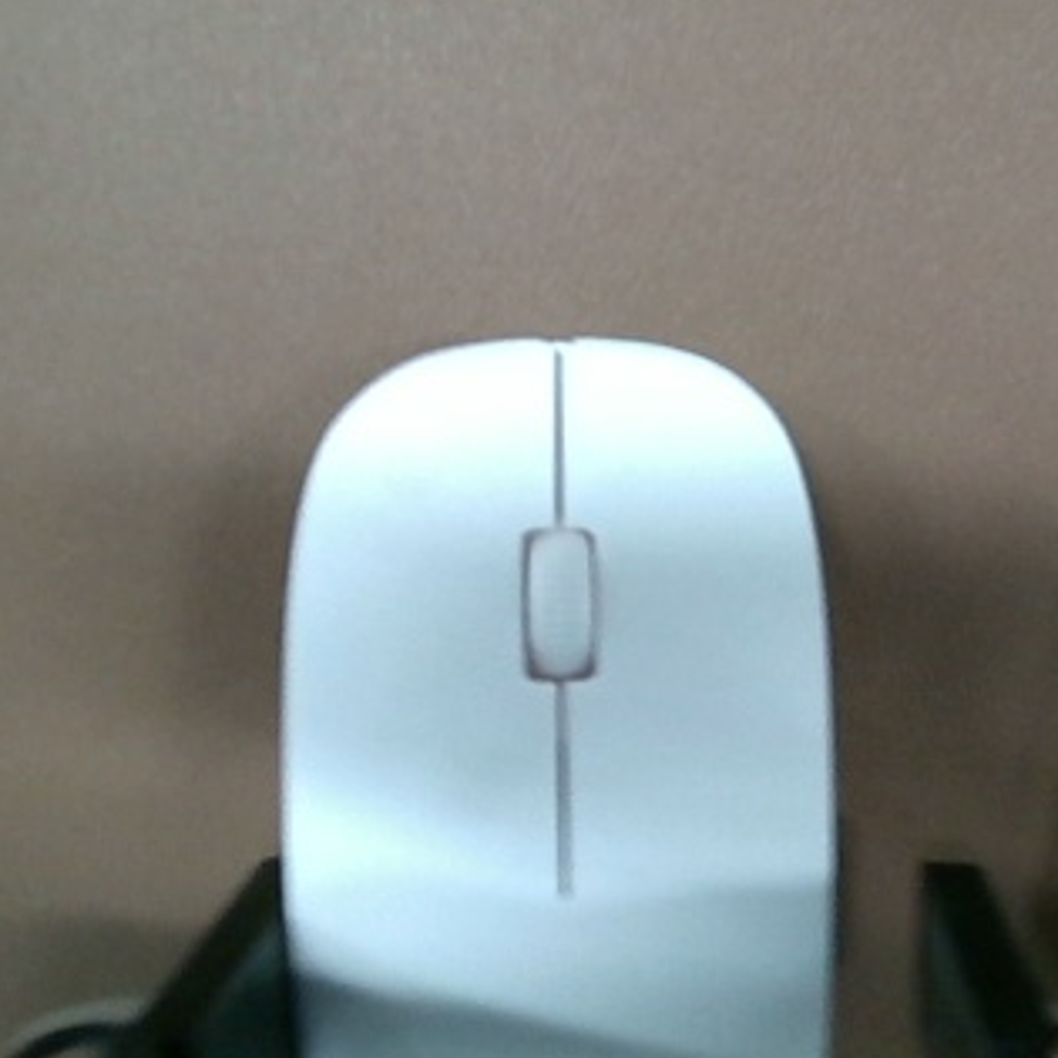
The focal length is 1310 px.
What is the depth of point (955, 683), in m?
0.165
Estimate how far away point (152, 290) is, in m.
0.150
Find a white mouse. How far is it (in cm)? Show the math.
Position in the image: (562, 693)
Edges: (287, 777), (831, 777)
Span in pixels = 831 - 287 = 544 px
True span ≈ 5.9 cm
Depth = focal length × true span / span in pixels = 1310 × 5.9 / 544 = 14.2 cm
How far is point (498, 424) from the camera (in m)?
0.143
